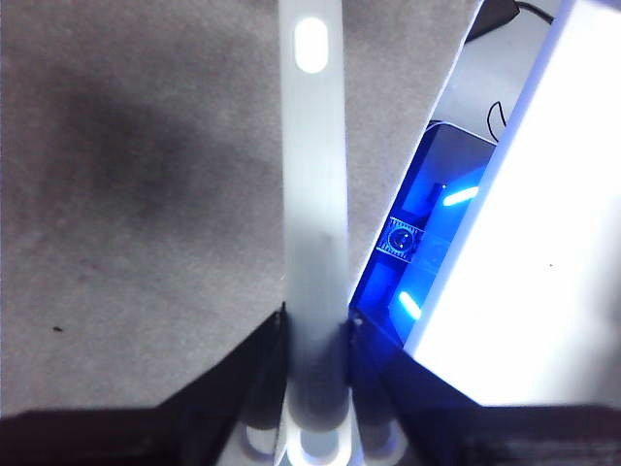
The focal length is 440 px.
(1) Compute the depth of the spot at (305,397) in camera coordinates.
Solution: 11.5 centimeters
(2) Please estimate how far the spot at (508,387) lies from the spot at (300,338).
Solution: 21.1 centimeters
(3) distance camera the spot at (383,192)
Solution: 26.9 centimeters
